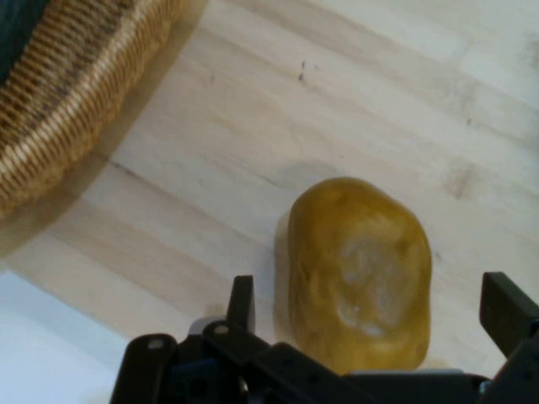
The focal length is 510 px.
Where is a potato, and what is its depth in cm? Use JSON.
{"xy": [360, 273], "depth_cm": 20.2}
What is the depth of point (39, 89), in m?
0.273
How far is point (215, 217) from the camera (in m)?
0.259
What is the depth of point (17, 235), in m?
0.255
